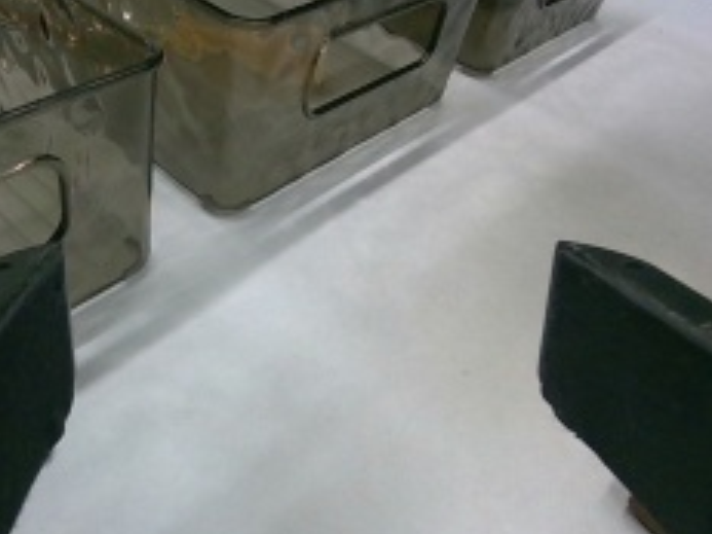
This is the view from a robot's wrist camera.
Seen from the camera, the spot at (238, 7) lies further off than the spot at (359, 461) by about 180 mm.
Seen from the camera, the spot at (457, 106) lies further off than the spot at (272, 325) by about 124 mm.
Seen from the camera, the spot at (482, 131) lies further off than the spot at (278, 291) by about 100 mm.
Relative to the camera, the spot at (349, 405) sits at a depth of 197 mm.
